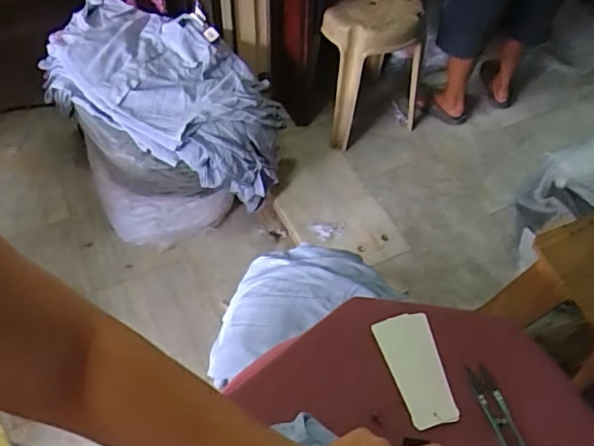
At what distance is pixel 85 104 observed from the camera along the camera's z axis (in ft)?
4.705

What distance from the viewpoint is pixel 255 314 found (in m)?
0.920

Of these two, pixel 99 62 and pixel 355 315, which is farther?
pixel 99 62

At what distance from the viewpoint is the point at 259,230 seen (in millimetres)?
1674

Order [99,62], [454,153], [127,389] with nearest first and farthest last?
[127,389], [99,62], [454,153]

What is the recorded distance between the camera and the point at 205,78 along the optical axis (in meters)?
1.489

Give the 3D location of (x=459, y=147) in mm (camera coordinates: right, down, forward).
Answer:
(576, -269, 1891)

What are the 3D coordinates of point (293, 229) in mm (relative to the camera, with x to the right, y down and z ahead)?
(-12, 19, 1682)

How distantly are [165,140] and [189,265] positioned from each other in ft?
1.364

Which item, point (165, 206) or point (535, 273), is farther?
point (165, 206)

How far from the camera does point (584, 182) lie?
1.324 meters

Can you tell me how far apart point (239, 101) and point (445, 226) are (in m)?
0.726

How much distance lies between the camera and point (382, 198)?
172.3cm

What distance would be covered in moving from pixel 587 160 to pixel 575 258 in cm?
45.1

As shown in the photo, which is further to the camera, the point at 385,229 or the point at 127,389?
the point at 385,229

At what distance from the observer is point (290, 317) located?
893 millimetres

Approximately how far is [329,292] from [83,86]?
3.138 ft

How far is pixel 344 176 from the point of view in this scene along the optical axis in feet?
5.867

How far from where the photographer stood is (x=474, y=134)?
190.1 cm

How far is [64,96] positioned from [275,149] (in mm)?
592

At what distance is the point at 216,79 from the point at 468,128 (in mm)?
945

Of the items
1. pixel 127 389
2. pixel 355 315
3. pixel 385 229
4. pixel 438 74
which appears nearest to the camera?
pixel 127 389

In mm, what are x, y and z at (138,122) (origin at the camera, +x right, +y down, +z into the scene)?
(-408, -259, 1380)
